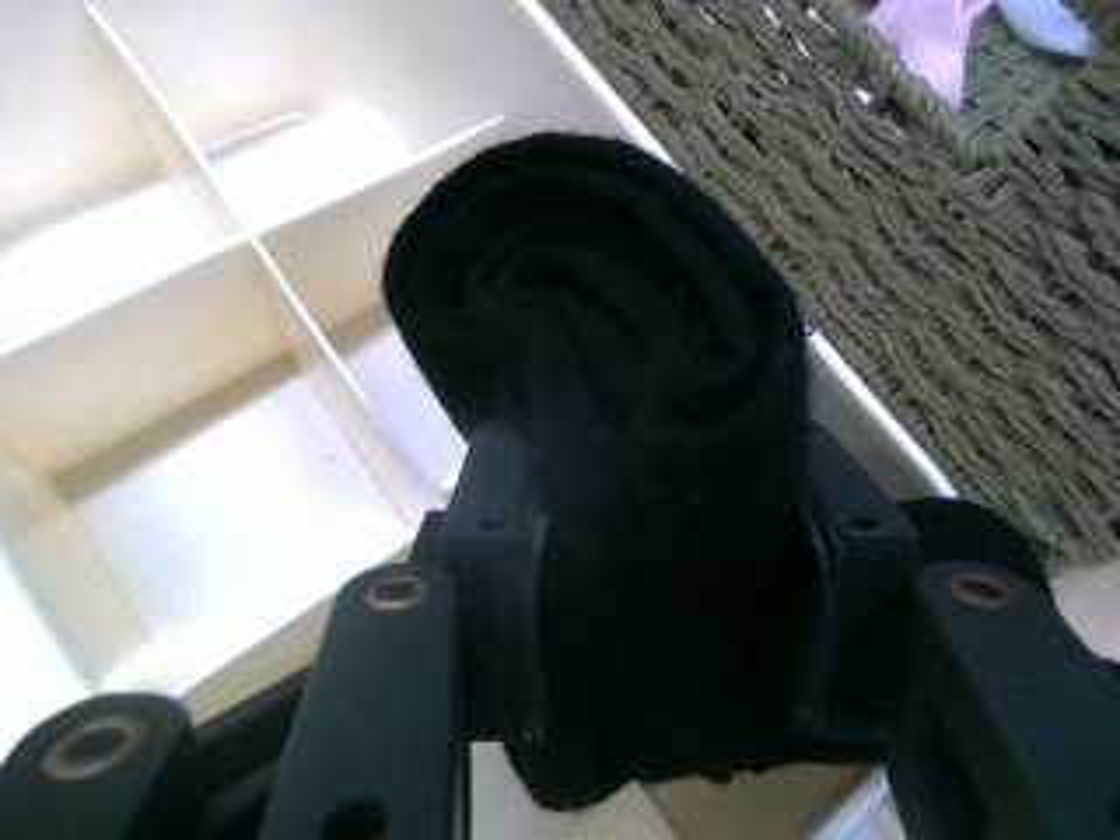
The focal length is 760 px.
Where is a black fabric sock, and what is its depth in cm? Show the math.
Pixel: (593, 306)
Endpoints: (546, 137), (721, 778)
Size in the image = sqrt((721 - 546)^2 + (778 - 137)^2) = 664 px
Real size ≈ 7.6 cm
Depth = focal length * real size / size in the image = 760 * 7.6 / 664 = 8.7 cm
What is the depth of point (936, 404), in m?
0.192
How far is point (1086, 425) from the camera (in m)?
0.162
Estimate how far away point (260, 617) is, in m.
0.159
